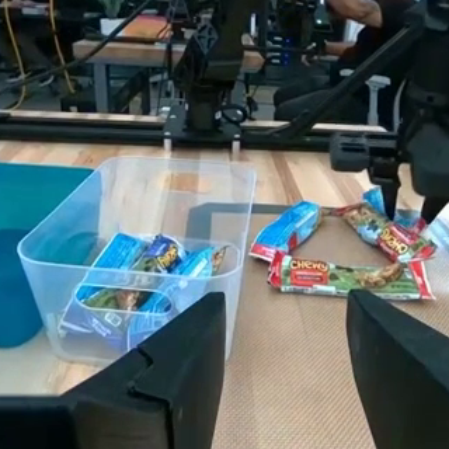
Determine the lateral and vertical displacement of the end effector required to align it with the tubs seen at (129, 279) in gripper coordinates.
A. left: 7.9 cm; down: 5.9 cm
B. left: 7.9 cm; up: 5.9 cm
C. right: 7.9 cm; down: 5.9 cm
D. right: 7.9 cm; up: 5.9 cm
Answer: A
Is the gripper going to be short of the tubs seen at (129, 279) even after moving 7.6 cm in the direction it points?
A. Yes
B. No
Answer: A
